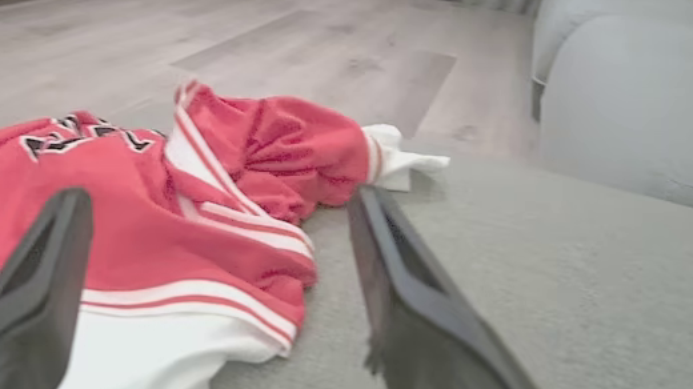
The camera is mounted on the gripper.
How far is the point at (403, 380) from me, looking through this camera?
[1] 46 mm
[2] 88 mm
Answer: 2
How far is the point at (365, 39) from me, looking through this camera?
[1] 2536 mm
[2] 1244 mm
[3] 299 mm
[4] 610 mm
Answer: 1
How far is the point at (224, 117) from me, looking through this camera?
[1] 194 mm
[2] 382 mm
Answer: 2
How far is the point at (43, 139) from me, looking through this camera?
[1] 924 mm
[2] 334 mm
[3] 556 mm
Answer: 2
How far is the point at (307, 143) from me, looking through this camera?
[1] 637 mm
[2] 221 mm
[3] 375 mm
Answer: 3
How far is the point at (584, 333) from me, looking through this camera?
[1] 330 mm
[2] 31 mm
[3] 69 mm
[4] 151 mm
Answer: 1
